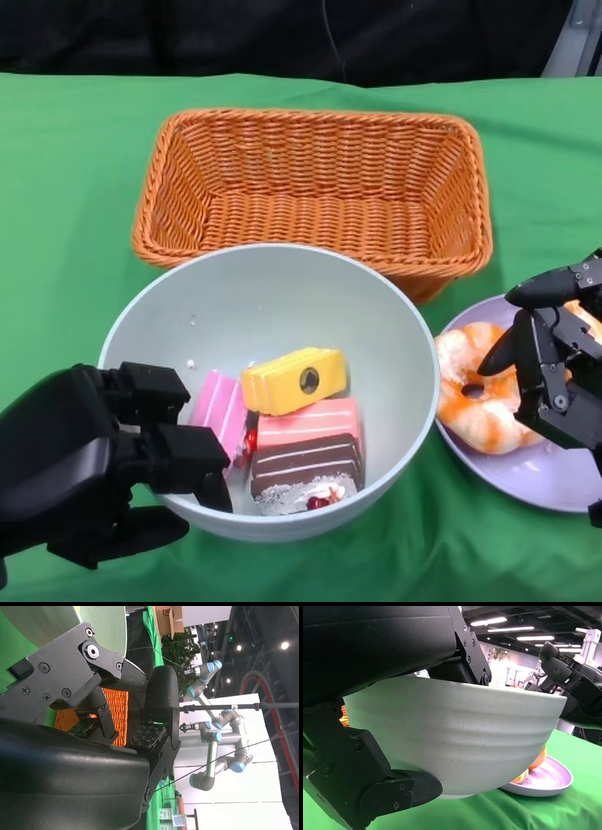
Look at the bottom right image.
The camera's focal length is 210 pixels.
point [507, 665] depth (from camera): 570.9cm
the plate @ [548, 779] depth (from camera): 39.9cm
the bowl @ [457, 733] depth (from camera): 9.9cm
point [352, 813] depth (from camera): 7.0cm
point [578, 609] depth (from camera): 485.9cm
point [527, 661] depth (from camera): 590.8cm
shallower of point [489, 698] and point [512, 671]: Point [489, 698]
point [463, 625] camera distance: 10.2cm
